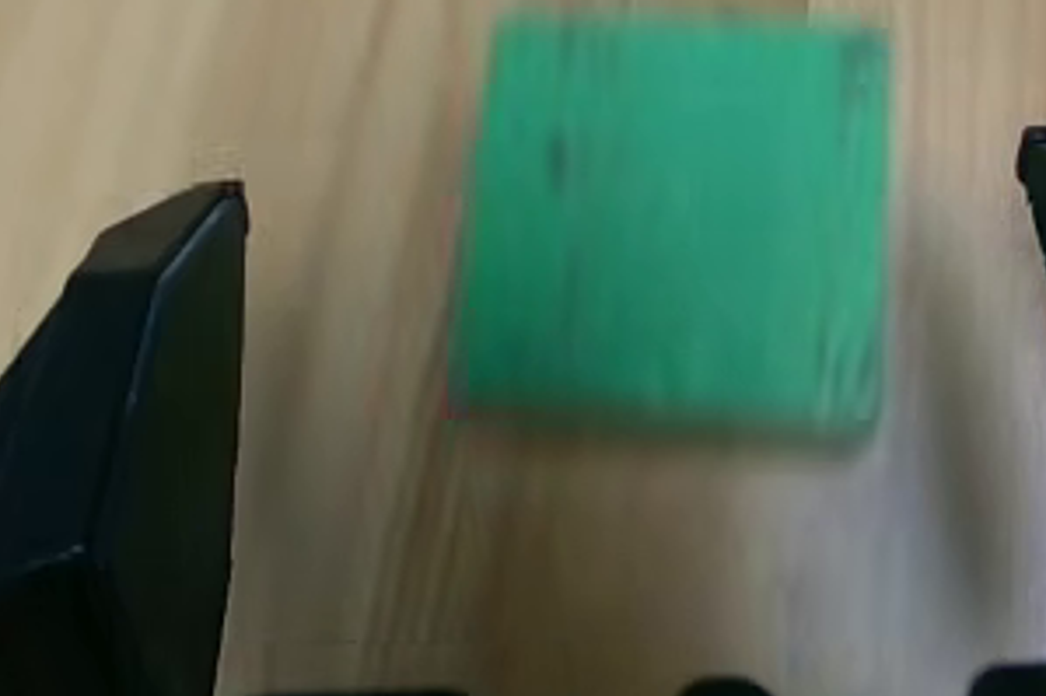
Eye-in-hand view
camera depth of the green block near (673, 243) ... 0.14 m.
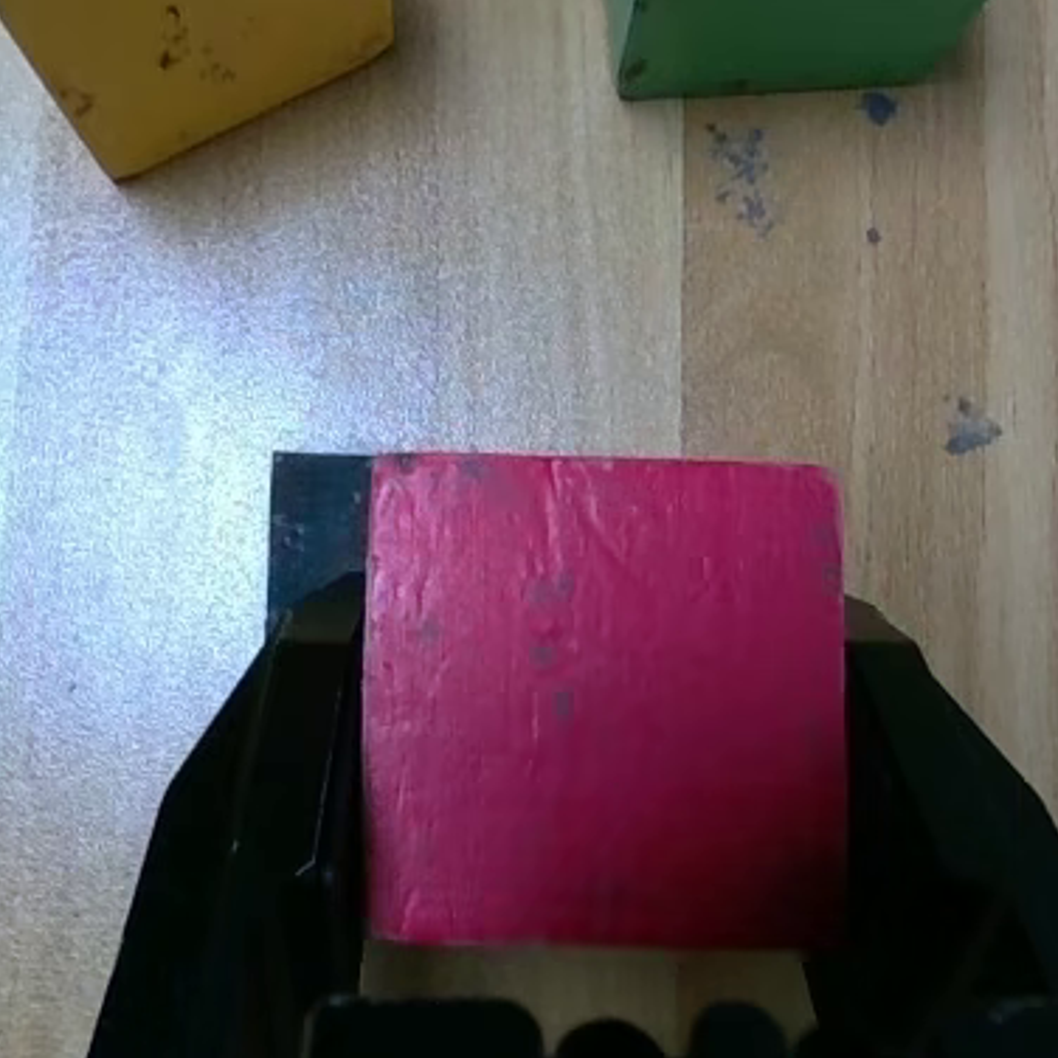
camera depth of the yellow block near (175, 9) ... 0.12 m.
